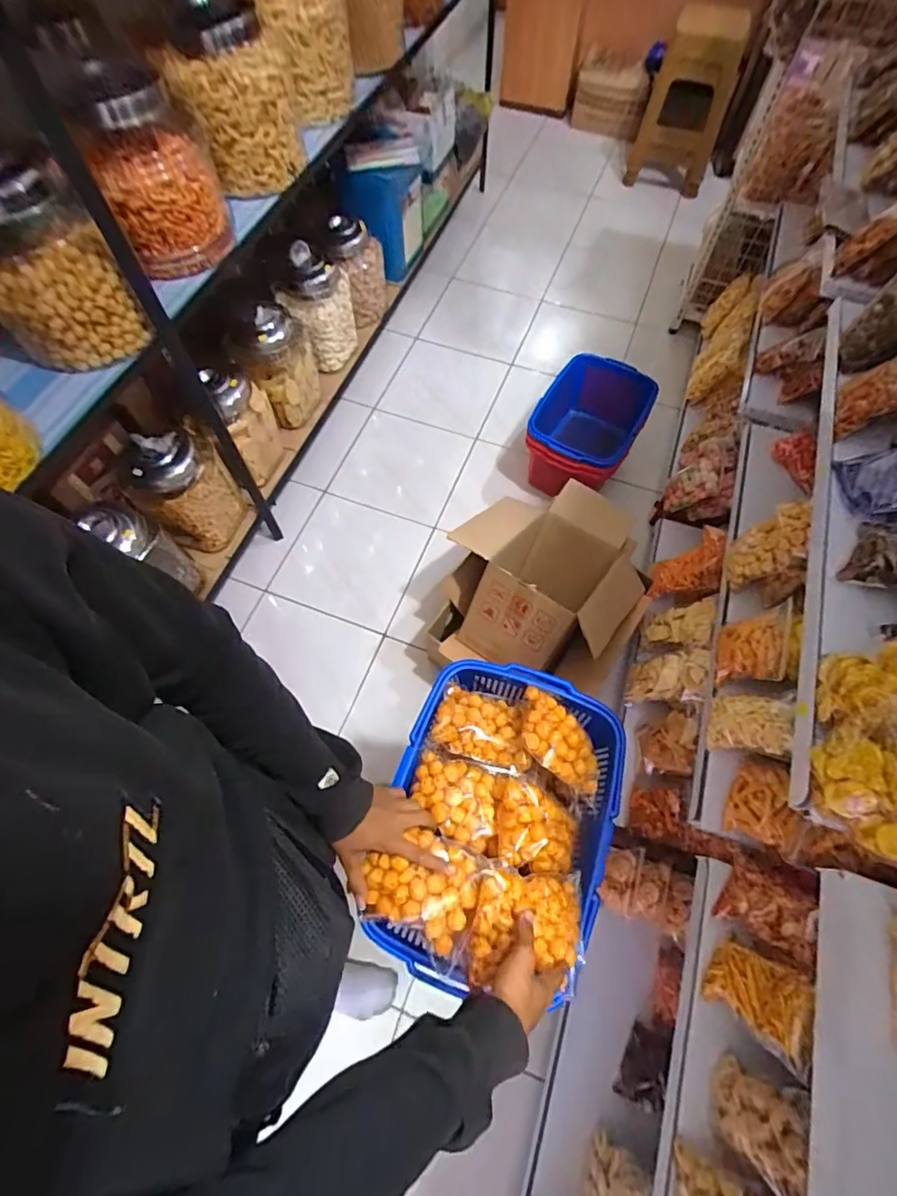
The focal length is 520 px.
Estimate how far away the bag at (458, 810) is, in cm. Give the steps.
Endpoints: (425, 749), (490, 857)
Actual size ~ 17.2 cm
Size in pixels = sqrt((490 - 425)**2 + (857 - 749)**2) = 126 px
Depth = focal length * actual size / size in pixels = 520 * 17.2 / 126 = 71.0 cm
